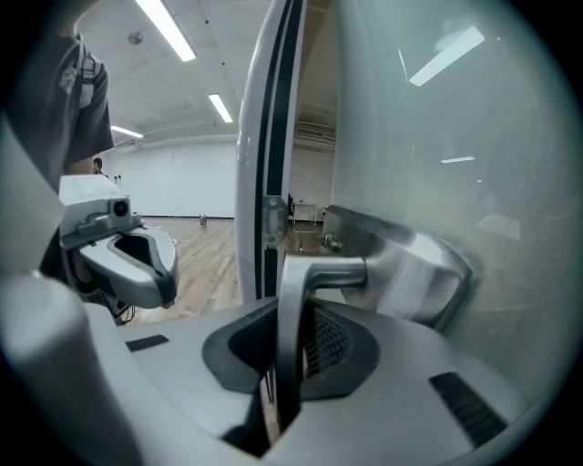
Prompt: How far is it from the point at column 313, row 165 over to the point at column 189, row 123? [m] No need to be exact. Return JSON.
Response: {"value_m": 5.1}

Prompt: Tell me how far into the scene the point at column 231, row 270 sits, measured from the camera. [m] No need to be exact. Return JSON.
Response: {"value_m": 2.1}

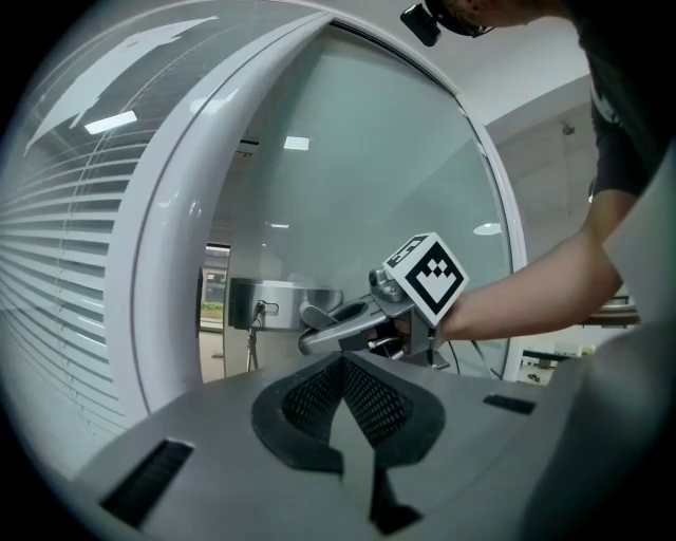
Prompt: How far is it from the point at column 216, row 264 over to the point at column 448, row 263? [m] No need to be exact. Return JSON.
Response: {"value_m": 4.2}

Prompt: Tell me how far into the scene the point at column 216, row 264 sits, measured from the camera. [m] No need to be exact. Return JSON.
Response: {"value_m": 3.1}

